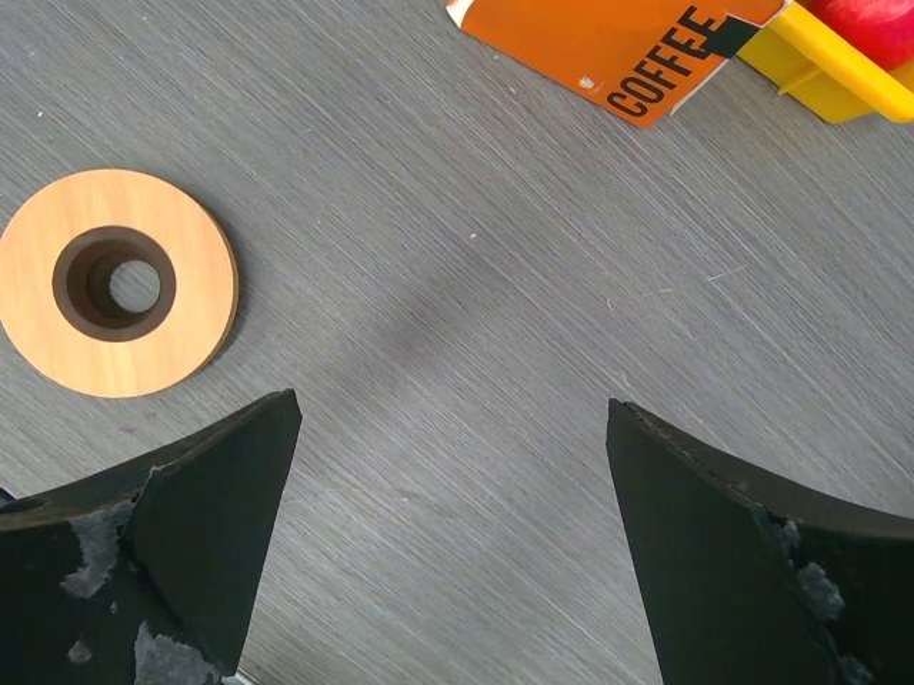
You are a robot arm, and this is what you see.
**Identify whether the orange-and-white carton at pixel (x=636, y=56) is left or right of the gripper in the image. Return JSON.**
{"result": "right"}

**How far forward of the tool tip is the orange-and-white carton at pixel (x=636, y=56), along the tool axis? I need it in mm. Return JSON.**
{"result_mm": 210}

